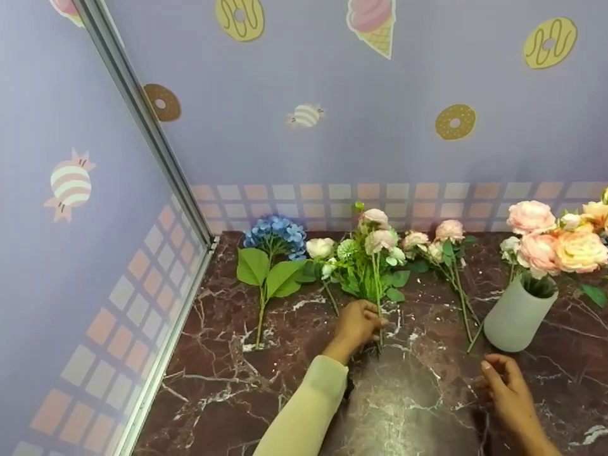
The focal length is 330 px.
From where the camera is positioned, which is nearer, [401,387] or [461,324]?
[401,387]

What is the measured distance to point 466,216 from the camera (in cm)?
89.8

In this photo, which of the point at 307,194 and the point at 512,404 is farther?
the point at 307,194

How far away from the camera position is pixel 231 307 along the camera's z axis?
2.867ft

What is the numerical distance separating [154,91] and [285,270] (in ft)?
1.667

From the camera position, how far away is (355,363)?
722 millimetres

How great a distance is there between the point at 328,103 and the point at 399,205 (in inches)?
13.57

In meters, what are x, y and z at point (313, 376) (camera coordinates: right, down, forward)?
(0.017, 0.257, 0.571)

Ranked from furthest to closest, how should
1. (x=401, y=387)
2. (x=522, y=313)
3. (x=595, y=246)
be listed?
(x=401, y=387) → (x=522, y=313) → (x=595, y=246)

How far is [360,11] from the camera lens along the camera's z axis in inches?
23.81

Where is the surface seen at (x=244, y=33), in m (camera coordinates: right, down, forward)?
(-0.112, -0.372, 0.659)

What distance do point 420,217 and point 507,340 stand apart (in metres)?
0.395

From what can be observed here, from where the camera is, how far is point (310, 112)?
0.759 meters

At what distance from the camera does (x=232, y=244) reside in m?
1.032

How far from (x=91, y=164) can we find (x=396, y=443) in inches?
30.93

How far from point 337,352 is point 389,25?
613 mm

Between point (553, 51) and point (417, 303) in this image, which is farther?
point (417, 303)

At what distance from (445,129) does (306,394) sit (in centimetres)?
62.5

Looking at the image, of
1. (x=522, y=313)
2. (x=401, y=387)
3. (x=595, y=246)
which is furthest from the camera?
(x=401, y=387)

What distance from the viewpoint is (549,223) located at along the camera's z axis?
52.8 cm

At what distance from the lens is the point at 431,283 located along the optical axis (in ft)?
2.747

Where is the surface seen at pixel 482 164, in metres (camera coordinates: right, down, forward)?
(0.447, -0.160, 0.795)

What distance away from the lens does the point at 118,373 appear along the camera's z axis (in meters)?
0.739
